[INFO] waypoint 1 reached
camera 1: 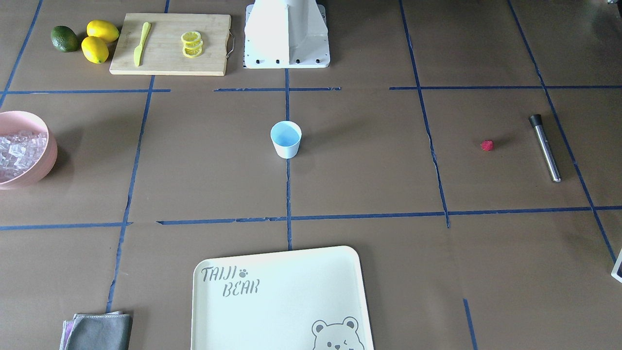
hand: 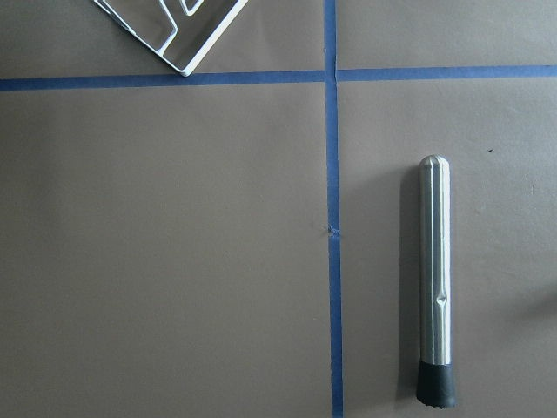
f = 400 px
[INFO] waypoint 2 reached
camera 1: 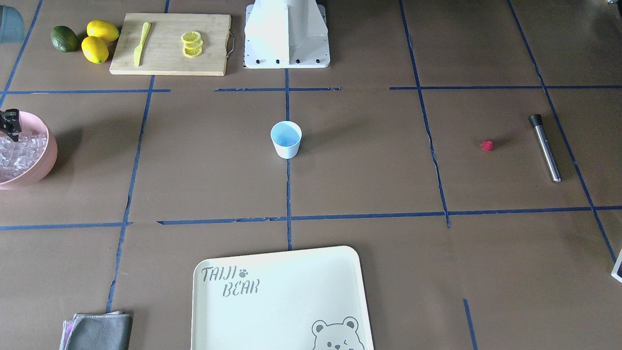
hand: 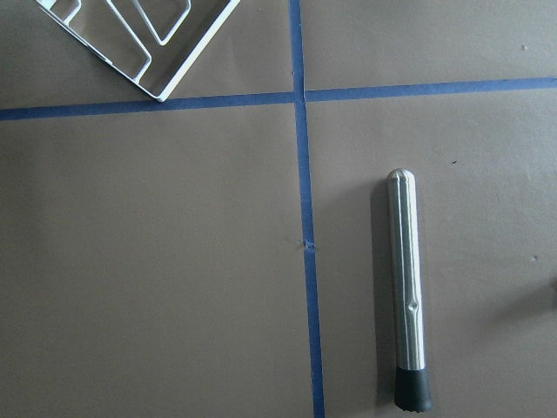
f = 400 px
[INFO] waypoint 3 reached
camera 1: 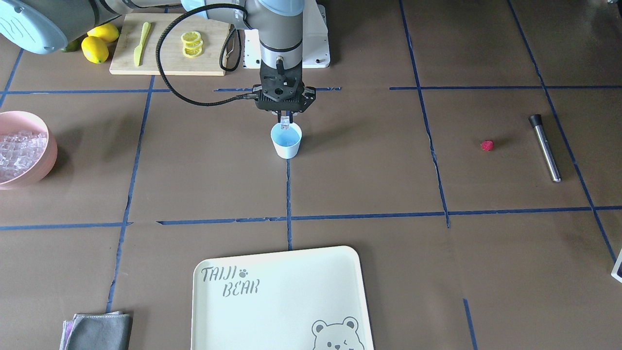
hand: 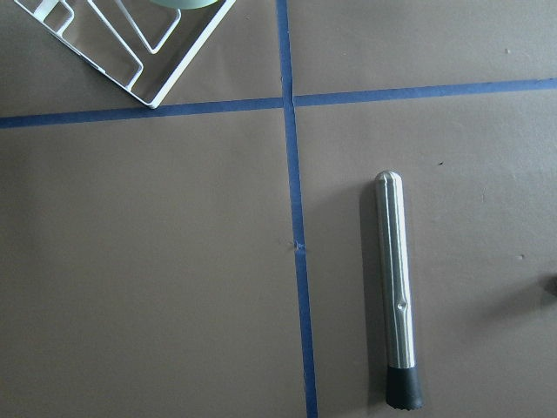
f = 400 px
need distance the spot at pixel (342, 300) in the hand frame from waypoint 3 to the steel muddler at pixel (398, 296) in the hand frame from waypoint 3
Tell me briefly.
Roughly 2.0 in in a straight line.
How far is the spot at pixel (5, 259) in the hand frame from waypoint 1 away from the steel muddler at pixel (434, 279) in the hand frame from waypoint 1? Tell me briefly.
Estimated: 14.4 in.
